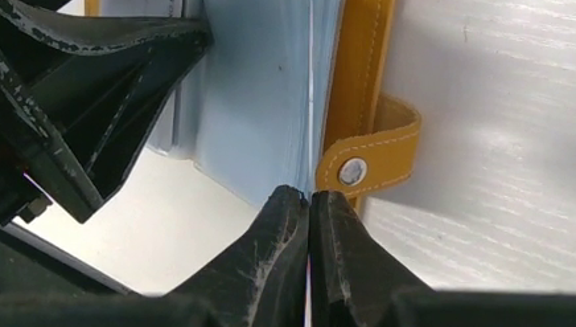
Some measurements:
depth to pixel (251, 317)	72 mm
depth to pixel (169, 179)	287 mm
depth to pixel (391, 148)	172 mm
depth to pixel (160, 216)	305 mm
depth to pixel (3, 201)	177 mm
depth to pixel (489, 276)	194 mm
